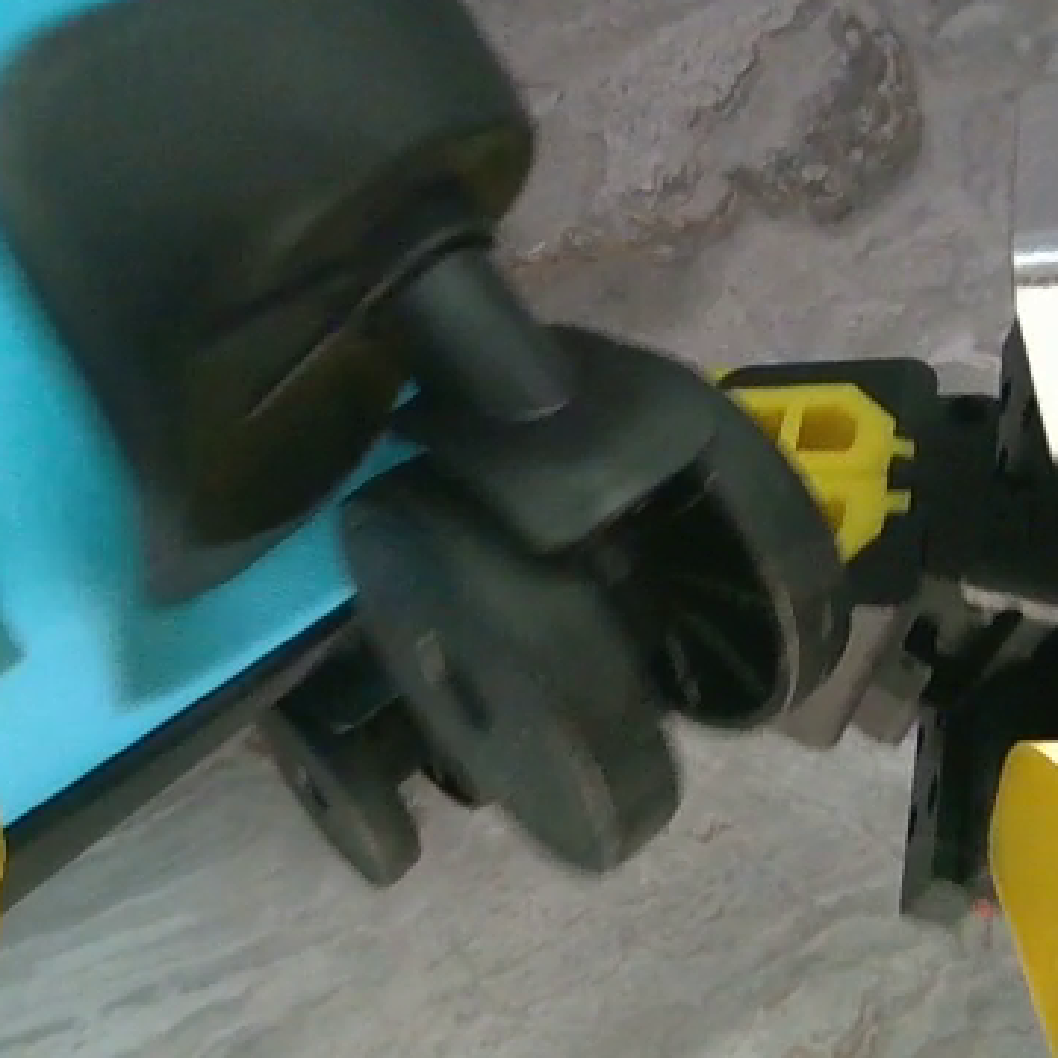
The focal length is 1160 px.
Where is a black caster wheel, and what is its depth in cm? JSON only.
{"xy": [505, 652], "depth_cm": 13.4}
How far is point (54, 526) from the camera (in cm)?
12.1
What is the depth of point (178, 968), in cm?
28.3
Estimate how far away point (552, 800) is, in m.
0.144
